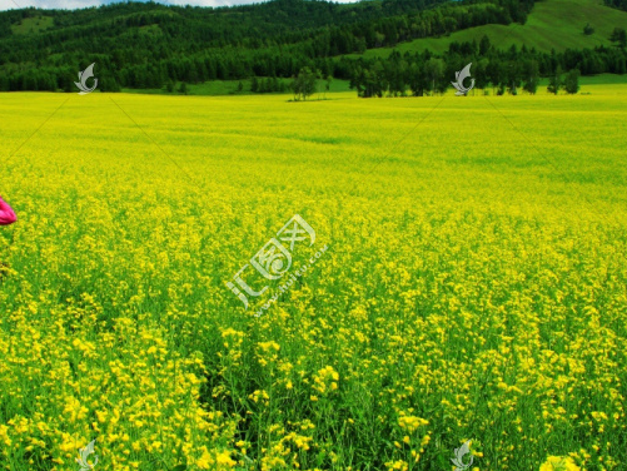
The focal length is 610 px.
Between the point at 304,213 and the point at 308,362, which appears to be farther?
the point at 304,213

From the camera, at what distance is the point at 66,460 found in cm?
329

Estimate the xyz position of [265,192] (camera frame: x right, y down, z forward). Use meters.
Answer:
(-1.32, -1.17, 16.59)

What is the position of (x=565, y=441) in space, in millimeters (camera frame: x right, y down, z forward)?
(1773, 1461, 4333)

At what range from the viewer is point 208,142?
32.7 m

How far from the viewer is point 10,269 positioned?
258 inches

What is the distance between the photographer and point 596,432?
4763 mm

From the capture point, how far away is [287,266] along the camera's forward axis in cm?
846

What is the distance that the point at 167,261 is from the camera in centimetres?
765

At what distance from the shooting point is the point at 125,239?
8.91m

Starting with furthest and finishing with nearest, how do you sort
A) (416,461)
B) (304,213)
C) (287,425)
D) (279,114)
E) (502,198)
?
(279,114)
(502,198)
(304,213)
(287,425)
(416,461)

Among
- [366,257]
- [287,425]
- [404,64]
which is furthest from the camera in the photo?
[404,64]

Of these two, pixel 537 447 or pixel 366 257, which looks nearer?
pixel 537 447

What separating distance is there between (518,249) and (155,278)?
6288 mm

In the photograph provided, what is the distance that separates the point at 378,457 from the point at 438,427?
0.50 m

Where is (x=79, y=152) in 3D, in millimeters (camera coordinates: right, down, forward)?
(-10086, -3572, 25662)

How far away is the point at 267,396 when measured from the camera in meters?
4.38

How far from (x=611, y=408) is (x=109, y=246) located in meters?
6.67

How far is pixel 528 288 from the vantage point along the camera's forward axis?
820 cm

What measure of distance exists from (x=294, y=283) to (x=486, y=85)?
7720cm

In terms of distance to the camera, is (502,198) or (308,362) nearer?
(308,362)

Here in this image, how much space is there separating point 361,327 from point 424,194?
14069 mm

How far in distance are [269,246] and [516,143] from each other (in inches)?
982
